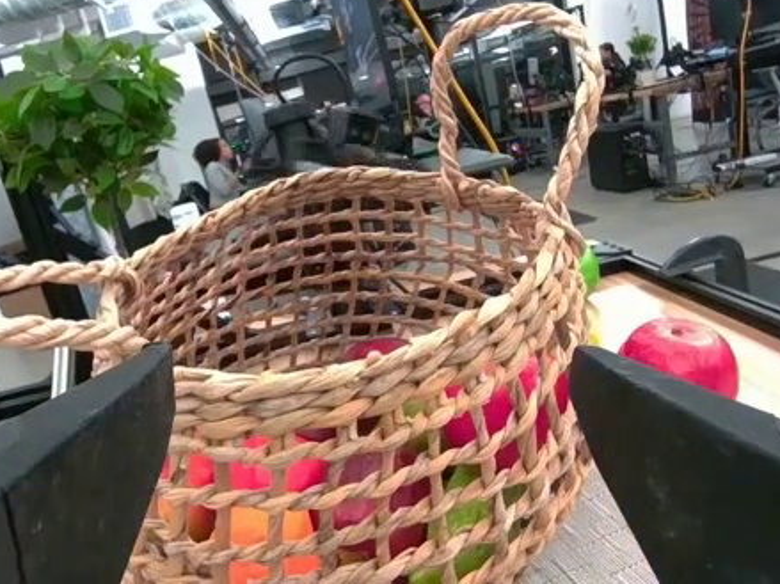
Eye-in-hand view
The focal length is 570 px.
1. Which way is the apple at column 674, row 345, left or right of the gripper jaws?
right
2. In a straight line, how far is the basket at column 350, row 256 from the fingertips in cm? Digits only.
36.9
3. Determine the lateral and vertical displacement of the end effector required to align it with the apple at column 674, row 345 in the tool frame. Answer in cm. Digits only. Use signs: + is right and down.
[23.0, 13.4]
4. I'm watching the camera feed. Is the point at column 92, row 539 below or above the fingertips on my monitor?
below
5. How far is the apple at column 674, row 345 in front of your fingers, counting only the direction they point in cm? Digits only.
25.9
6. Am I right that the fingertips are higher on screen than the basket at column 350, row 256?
no
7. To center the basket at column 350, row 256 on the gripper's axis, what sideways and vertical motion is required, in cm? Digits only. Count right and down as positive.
[0.6, 10.2]
